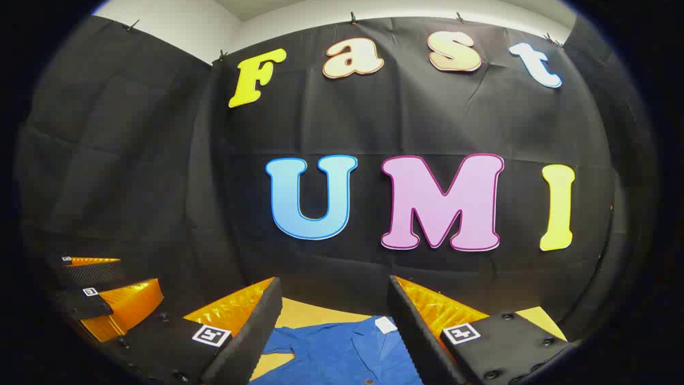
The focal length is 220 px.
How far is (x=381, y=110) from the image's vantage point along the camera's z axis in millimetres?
631

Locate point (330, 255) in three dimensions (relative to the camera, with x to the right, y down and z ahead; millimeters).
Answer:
(-35, 235, 685)

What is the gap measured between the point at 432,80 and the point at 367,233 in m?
0.59

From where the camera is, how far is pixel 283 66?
0.76m

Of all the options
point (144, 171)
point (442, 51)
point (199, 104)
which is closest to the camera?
point (442, 51)

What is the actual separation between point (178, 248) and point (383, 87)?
1088mm

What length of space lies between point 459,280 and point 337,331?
15.97 inches

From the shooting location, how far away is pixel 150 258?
2.085 ft

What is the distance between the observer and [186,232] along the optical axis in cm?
75.6

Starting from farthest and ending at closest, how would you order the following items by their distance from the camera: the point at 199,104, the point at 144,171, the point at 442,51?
the point at 199,104
the point at 144,171
the point at 442,51

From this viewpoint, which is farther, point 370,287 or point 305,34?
point 305,34

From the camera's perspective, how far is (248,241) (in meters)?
0.81

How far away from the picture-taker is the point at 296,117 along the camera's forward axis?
72.6 cm

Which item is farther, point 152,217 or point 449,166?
point 152,217

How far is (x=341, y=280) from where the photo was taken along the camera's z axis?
0.68 meters

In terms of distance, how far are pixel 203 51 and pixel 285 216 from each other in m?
1.14

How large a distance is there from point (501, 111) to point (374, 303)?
0.81 m

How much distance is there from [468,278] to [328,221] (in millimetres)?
496

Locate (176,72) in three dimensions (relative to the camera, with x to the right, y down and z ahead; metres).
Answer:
(-0.841, -0.697, 0.710)

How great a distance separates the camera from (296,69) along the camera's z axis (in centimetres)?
73.9

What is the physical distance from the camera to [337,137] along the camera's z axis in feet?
2.22

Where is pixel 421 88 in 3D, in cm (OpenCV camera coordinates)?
(25.7, -37.0, 58.7)
